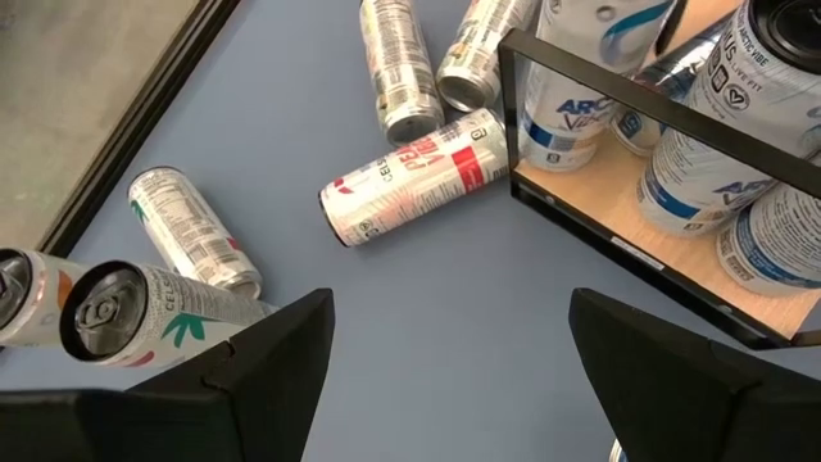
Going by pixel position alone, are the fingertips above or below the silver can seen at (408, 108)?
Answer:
below
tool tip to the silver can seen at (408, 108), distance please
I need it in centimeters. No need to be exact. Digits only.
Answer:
26
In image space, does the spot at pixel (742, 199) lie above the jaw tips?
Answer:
yes
